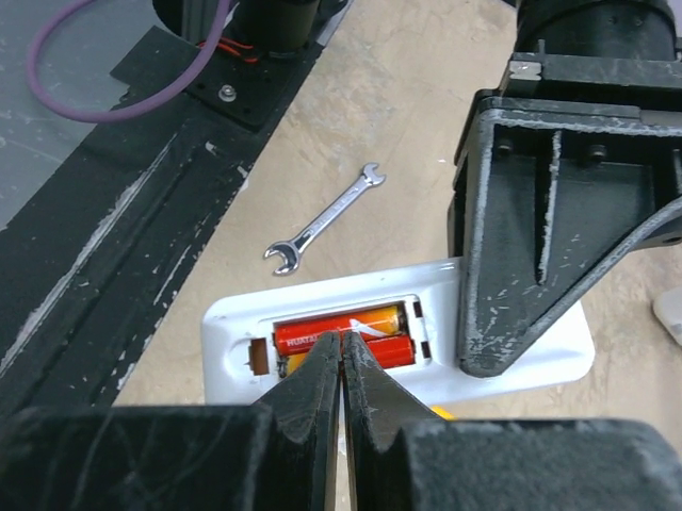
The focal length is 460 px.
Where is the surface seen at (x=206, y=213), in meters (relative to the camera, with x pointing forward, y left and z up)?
(0.332, 0.096, 0.030)

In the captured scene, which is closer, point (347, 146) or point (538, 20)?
point (538, 20)

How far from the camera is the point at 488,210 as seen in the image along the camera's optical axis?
0.151m

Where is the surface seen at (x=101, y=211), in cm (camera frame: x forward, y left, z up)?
(30.8, 15.9, 2.9)

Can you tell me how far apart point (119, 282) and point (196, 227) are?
6.2 cm

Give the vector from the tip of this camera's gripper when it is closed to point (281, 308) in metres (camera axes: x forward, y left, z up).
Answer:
(0.014, 0.021, 0.010)

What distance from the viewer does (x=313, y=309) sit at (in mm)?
161

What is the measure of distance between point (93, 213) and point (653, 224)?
30.8 centimetres

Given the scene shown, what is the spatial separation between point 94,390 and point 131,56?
9.96 inches

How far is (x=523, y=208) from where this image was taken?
0.150 metres

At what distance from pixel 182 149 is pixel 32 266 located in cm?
12.9

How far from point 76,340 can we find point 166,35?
25.6 cm

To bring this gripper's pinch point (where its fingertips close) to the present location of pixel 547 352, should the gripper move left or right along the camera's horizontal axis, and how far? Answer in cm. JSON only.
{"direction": "right", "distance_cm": 6.6}

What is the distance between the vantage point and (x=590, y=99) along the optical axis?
14.9cm

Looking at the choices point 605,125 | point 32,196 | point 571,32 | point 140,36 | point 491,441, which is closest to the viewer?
point 491,441

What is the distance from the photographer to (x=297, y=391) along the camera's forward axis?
0.302 ft

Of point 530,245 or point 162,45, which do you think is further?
point 162,45

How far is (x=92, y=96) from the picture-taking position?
33.9 cm

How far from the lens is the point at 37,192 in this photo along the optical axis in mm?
299

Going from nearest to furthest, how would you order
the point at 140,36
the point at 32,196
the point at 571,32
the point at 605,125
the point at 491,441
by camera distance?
1. the point at 491,441
2. the point at 605,125
3. the point at 571,32
4. the point at 32,196
5. the point at 140,36

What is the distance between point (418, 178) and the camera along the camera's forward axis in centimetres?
40.9

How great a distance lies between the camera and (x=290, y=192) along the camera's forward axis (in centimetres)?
36.1

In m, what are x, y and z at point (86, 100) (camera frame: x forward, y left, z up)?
(0.336, 0.184, 0.112)

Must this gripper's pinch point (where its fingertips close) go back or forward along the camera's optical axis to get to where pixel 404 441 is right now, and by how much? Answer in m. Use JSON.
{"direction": "back", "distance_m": 0.114}

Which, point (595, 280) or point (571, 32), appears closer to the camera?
point (595, 280)

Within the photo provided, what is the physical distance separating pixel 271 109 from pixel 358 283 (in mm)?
264

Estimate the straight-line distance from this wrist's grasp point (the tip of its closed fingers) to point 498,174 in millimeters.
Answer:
76
